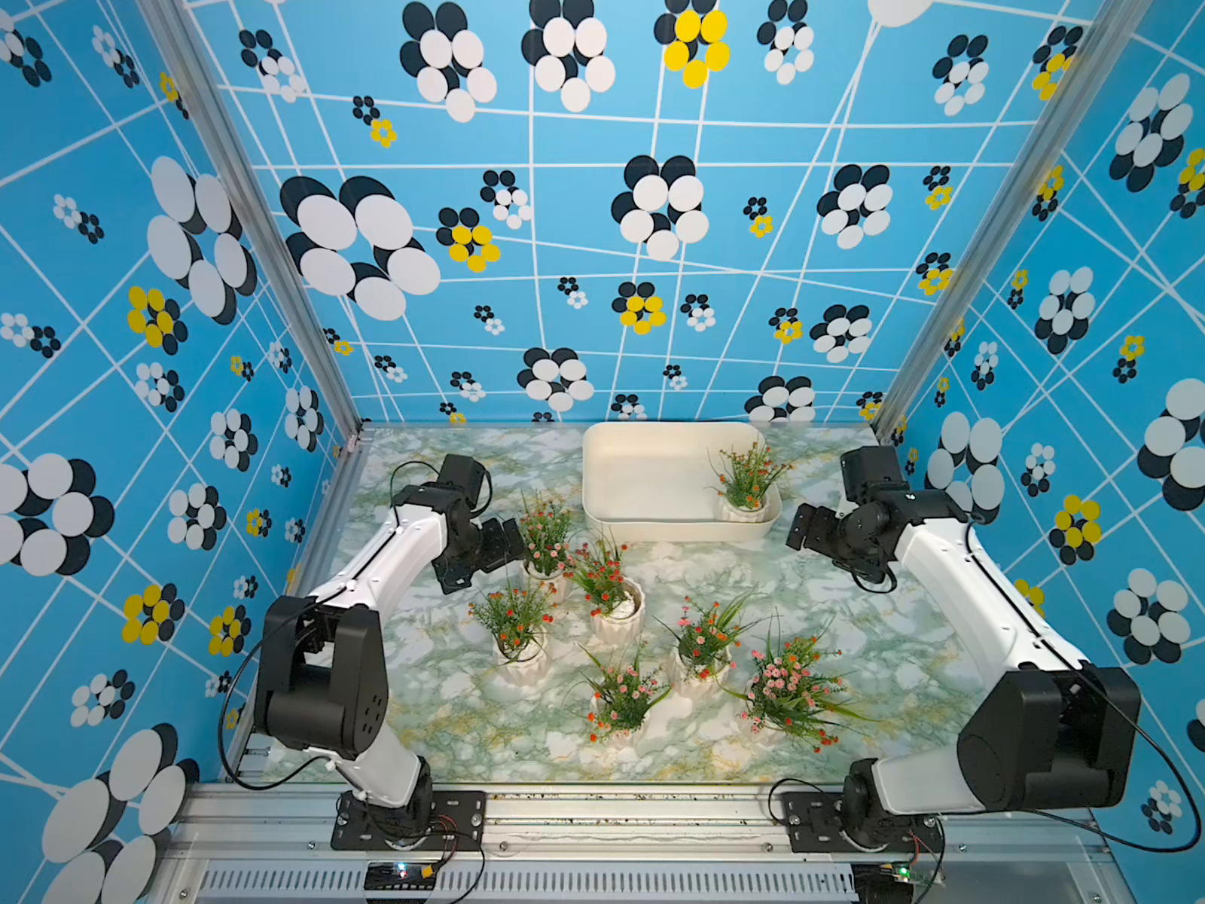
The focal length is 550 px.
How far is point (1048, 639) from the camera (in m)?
0.45
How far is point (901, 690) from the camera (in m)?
0.86
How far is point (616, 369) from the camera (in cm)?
117.1
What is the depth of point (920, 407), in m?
1.14
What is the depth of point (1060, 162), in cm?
80.3
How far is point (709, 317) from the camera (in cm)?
106.4
